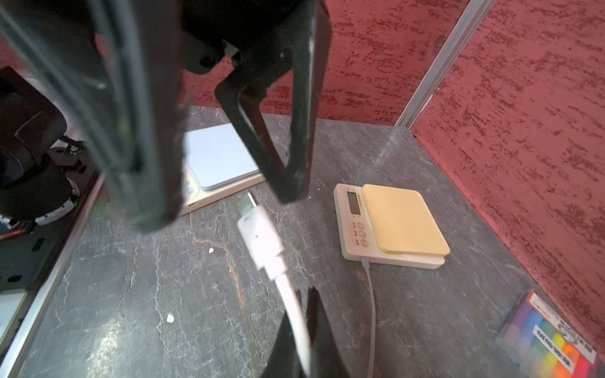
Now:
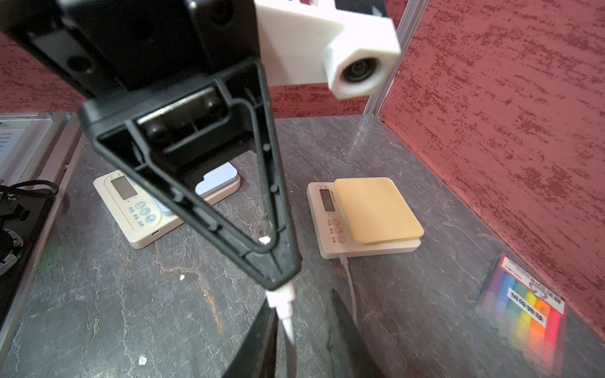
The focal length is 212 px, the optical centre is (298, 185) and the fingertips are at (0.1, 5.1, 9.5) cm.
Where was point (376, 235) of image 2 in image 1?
[399, 245]
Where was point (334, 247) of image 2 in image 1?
[357, 249]
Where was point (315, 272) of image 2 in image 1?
[335, 269]
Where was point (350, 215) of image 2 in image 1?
[375, 221]
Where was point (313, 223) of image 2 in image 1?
[337, 223]
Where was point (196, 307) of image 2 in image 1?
[221, 280]
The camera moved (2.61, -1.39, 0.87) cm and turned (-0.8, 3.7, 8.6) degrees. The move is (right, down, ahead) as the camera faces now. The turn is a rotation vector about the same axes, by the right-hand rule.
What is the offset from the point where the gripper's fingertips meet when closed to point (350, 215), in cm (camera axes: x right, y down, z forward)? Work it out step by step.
Match in image 1: (375, 221)
Lens distortion: small
Without the rotation = (375, 221) rotated by (0.8, -3.7, -8.6) degrees = (364, 207)
Shift in x = 364 - 350 = 14 px
Pixels from centre = 364 - 298 = 66 px
Depth = (focal length * move right - pixels from centre * move ahead) / shift = (212 * 2.61 - 66 * 0.87) / 14 = (553.32 - 57.42) / 14 = 495.9 / 14 = 35.4 cm
Right of the camera ~ 8.6 cm
Down from the camera ~ 4.7 cm
From the fingertips = (right, down, depth) - fingertips = (8.6, 4.7, 35.4) - (0.1, 5.1, 9.5) = (8.5, -0.4, 25.9) cm
Is that point where the fingertips would close? no
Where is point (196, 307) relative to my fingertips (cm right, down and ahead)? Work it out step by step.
Match in image 1: (221, 280)
Lens distortion: small
Without the rotation = (221, 280) rotated by (0.8, -3.7, -8.6) degrees = (221, 290)
Shift in x = 221 - 196 = 25 px
Pixels from centre = 221 - 298 = -77 px
Depth = (focal length * move right - pixels from centre * move ahead) / shift = (212 * 2.61 - (-77) * 0.87) / 25 = (553.32 - (-66.99)) / 25 = 620.31 / 25 = 24.8 cm
Right of the camera ~ -12.0 cm
Down from the camera ~ 13.4 cm
From the fingertips = (right, down, depth) - fingertips = (-12.0, 13.4, 24.8) - (0.1, 5.1, 9.5) = (-12.1, 8.3, 15.3) cm
Is that point where the fingertips would close? no
